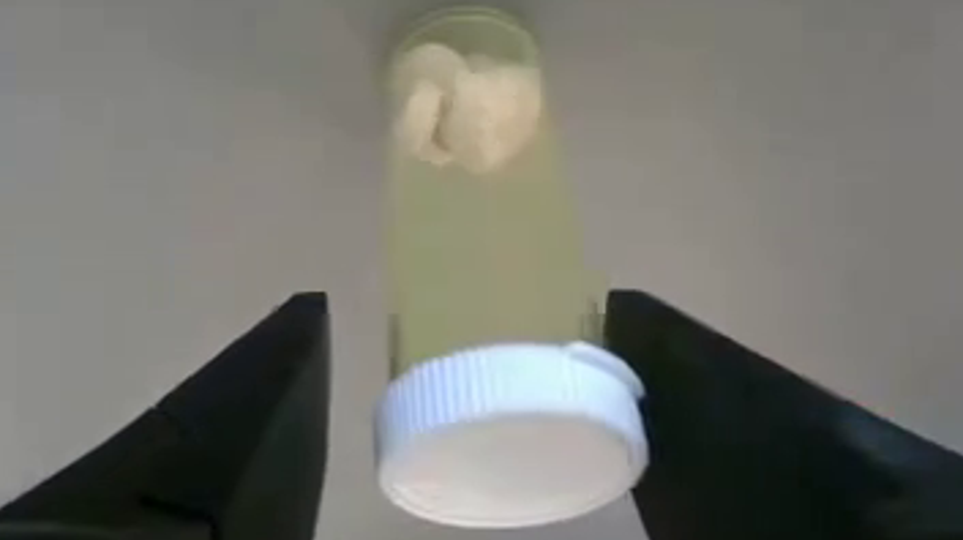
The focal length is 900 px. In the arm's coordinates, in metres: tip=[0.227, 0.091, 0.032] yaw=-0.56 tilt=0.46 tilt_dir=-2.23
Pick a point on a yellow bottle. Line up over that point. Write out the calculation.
Yellow bottle: at (497, 320)
Where the gripper would land: (493, 346)
Gap right in the image ≈ -0.001 m
Gap up in the image ≈ 0.020 m
Image right, in the arm's axes = (cos(yaw), sin(yaw)) = (cos(-0.56), sin(-0.56)) = (0.847, -0.531)
Image up, in the arm's axes = (-sin(yaw), cos(yaw)) = (0.531, 0.847)
Move = gap right * image right + gap up * image up = -0.001 * (0.847, -0.531) + 0.020 * (0.531, 0.847) = (0.010, 0.017) m
Target = tip + move = (0.227, 0.091) + (0.010, 0.017) = (0.237, 0.108) m
Length of the move = sqrt(0.010^2 + 0.017^2) = 0.01972 m
Lined up to begin with (within 0.02 m)? 0.01972 < 0.02, so yes
